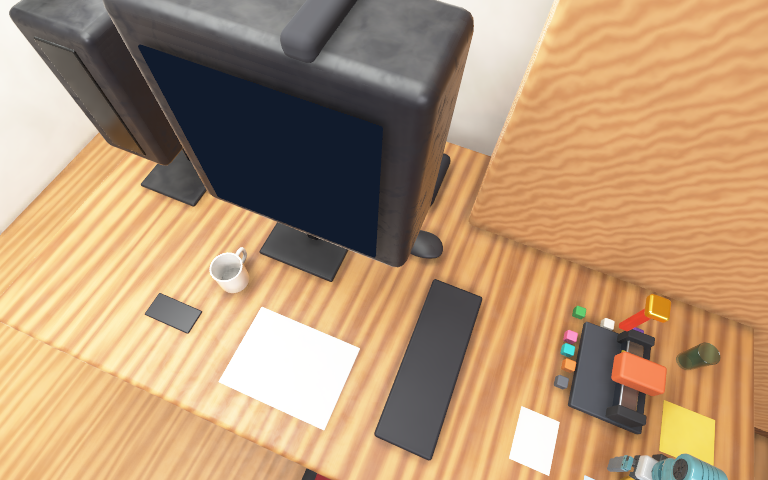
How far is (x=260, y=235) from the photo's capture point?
4.324 feet

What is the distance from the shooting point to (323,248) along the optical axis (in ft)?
4.230

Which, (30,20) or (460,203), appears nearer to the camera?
(30,20)

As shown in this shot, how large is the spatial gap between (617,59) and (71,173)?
2.589 metres

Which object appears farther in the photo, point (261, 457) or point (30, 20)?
point (261, 457)

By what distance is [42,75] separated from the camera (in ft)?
6.708

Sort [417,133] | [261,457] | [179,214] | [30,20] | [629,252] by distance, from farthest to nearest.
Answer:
[261,457] > [179,214] > [629,252] > [30,20] > [417,133]

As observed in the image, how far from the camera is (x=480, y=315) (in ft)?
4.026

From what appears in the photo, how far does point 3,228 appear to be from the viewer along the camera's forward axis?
213.2 centimetres

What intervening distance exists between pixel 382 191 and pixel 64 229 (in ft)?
3.678

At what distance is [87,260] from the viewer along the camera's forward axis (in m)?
1.257

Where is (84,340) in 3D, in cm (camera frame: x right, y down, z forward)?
(-79.3, 26.6, 115.0)

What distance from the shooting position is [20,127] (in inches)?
80.12

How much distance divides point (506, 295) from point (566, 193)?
342 mm

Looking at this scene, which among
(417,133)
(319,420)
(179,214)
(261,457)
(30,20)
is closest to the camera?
(417,133)

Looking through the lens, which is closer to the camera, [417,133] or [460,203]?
[417,133]

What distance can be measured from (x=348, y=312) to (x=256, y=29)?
81.3cm

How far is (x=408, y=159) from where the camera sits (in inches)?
24.41

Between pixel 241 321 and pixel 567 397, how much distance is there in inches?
35.06

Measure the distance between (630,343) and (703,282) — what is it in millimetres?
262

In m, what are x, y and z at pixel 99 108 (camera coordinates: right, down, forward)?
(-0.659, -0.305, 1.007)

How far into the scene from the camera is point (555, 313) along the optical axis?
1239 millimetres

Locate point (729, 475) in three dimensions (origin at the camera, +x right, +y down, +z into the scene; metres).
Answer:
(0.844, 0.575, 1.061)
